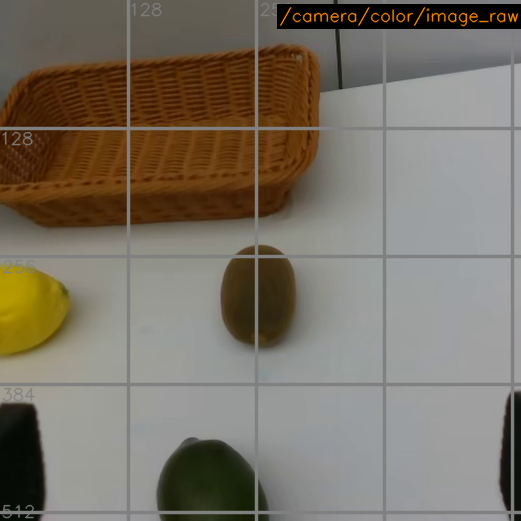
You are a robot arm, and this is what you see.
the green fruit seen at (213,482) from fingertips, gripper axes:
left by 2.2 centimetres, down by 16.2 centimetres, forward by 17.5 centimetres
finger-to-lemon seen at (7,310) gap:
37.2 centimetres
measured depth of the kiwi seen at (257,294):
44.4 centimetres
